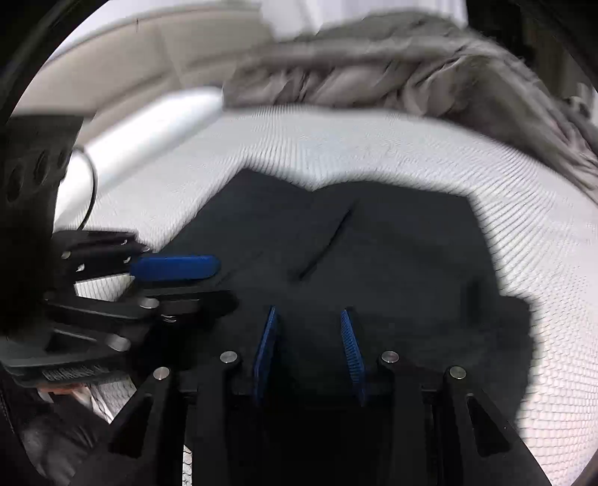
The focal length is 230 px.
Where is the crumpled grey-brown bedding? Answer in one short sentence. It is on the far side of the bed, beyond the garment.
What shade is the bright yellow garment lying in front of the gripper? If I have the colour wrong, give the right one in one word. Black
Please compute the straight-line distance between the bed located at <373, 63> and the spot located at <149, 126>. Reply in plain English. Straight line: 63.6 centimetres.
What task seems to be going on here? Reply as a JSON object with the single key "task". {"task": "handling or folding a piece of clothing on a bed"}
